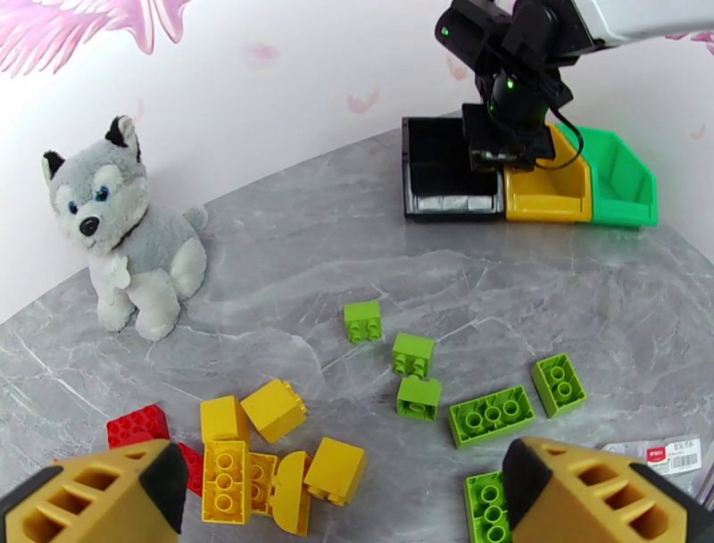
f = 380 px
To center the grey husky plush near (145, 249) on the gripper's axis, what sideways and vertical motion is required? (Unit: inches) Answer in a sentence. The sideways and vertical offset from the gripper's axis to the grey husky plush near (145, 249) is 8.1 inches to the left and 1.8 inches down.
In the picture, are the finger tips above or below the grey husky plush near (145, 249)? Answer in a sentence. In the picture, the finger tips are below the grey husky plush near (145, 249).
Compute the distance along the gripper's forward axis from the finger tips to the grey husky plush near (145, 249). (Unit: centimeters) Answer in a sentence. The along-axis distance from the fingertips to the grey husky plush near (145, 249) works out to 25.9 centimeters.
